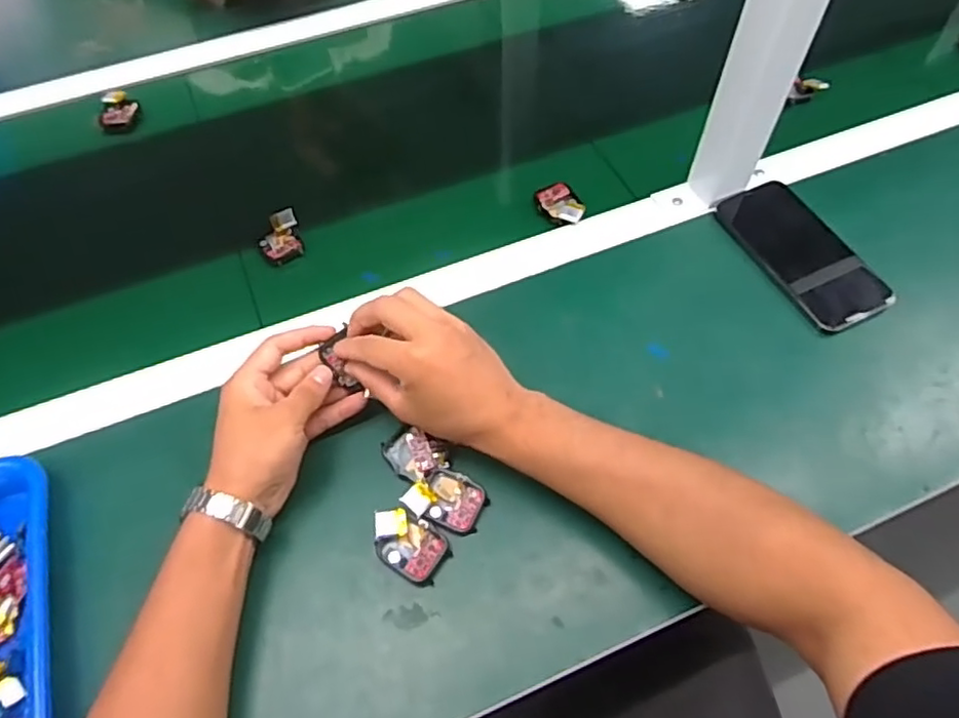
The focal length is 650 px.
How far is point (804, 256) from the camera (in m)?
0.57
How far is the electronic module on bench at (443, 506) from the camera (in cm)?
46.3
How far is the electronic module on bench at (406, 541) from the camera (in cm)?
45.0
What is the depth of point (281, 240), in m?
0.59
